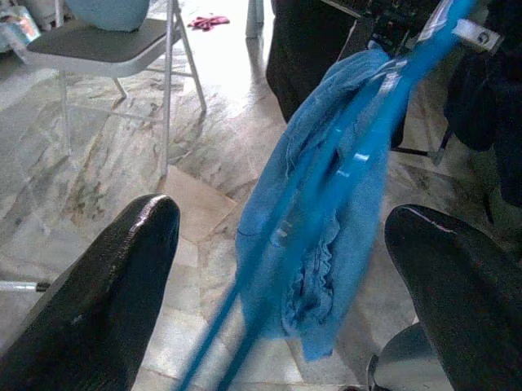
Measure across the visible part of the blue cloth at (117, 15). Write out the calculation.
True span ≈ 23.0 cm
Endpoints: (75, 15), (145, 15)
Apparent span = 145 - 75 = 70 px
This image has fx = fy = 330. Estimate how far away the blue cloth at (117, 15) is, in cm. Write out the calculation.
Depth = focal length × true span / apparent span = 330 × 23.0 / 70 = 108.4 cm
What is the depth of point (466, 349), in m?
0.067
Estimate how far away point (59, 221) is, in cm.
103.7
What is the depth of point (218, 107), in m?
1.437
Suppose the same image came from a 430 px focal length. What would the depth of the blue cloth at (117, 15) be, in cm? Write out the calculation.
Depth = focal length × true span / apparent span = 430 × 23.0 / 70 = 141.3 cm
